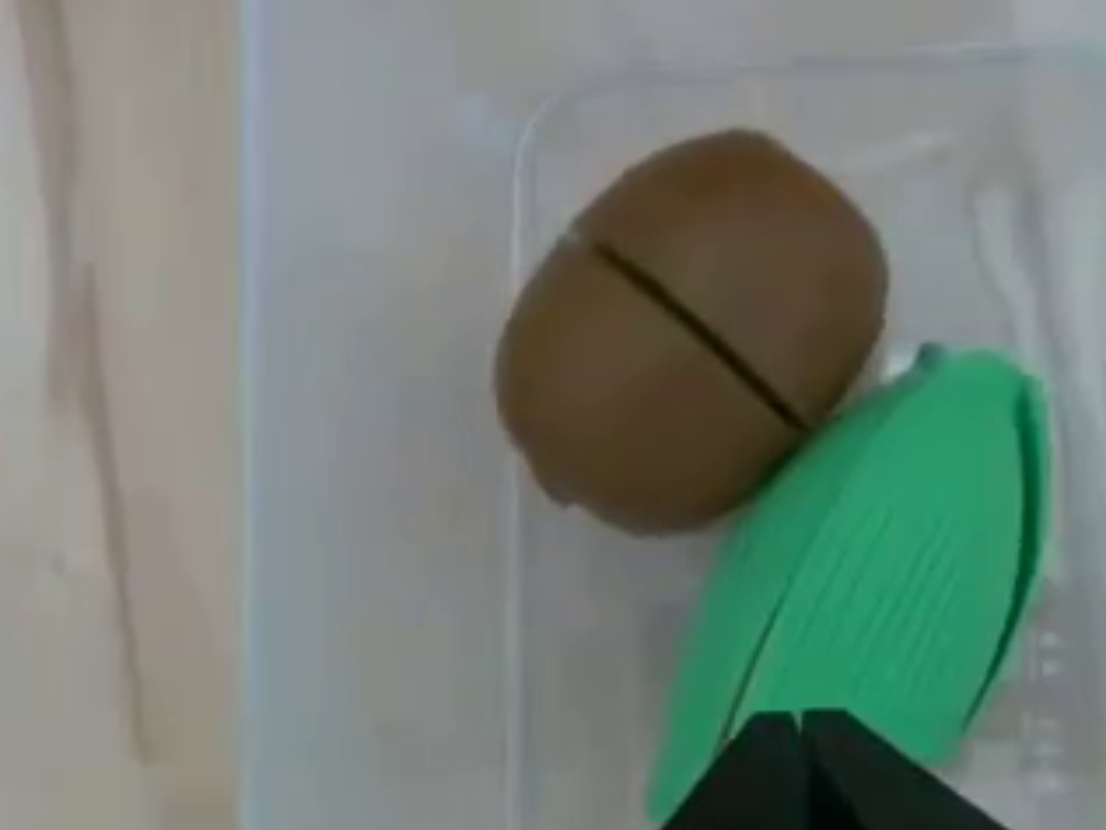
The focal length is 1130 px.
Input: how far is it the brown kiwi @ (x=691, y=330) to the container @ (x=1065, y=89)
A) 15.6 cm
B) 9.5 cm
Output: B
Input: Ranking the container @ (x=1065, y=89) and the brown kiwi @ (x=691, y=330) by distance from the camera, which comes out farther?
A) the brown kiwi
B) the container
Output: B
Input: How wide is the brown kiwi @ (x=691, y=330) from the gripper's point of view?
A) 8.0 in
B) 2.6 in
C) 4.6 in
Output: B
